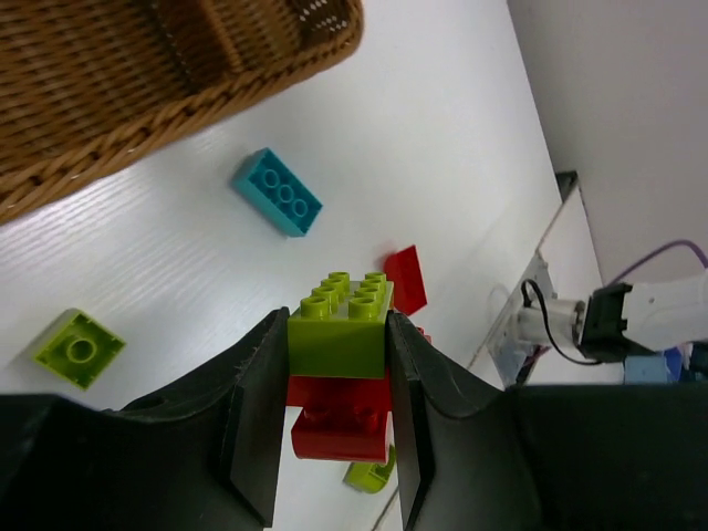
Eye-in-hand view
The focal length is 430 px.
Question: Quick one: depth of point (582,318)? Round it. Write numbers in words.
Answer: fifty-five centimetres

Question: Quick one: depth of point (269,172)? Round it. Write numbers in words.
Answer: thirty-one centimetres

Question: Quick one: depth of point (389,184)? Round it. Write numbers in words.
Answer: forty-three centimetres

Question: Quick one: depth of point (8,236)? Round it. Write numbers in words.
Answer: twenty-two centimetres

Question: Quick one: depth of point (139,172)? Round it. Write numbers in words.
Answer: twenty-seven centimetres

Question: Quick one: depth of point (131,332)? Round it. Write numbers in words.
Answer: twenty-six centimetres

